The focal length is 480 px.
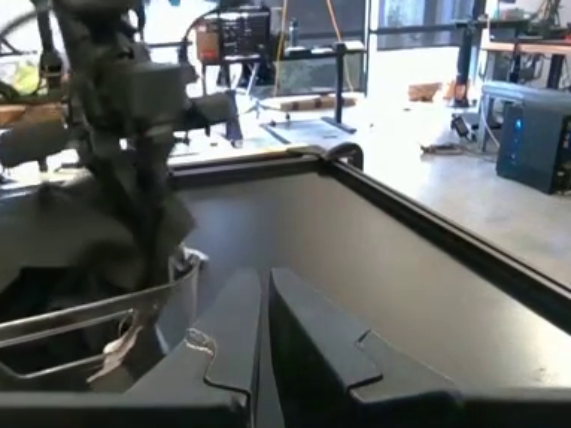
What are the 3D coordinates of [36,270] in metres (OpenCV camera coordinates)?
(-0.179, 0.041, 0.329)

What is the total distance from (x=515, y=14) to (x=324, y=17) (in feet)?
3.853

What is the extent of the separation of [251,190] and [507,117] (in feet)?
8.475

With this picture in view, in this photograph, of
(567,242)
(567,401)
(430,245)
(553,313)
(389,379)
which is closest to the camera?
(567,401)

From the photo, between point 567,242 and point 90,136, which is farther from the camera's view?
point 567,242

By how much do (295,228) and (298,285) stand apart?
482 millimetres

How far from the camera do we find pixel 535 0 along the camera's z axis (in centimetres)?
305.8

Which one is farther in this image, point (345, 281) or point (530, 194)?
point (530, 194)

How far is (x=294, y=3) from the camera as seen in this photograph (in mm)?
3335

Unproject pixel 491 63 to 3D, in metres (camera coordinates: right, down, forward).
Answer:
(1.313, -0.972, 3.289)

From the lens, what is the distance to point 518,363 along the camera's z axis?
367 mm

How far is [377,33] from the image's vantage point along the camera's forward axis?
3597 mm

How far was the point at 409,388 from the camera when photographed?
0.060 metres

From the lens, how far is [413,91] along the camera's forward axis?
373.3 centimetres

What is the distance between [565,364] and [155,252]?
30.8 centimetres

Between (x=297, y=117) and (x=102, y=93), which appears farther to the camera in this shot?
(x=297, y=117)

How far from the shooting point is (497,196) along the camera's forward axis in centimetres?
264.7

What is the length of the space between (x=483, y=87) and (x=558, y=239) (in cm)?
134.5

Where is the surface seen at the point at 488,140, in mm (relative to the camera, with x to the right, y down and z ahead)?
(1266, -462, 3221)

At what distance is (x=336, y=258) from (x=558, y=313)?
19.6 cm

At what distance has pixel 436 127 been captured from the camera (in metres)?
3.534

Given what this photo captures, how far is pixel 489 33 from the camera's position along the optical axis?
3.183m

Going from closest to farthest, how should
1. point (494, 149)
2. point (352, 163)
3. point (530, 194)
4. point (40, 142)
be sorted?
1. point (40, 142)
2. point (352, 163)
3. point (530, 194)
4. point (494, 149)
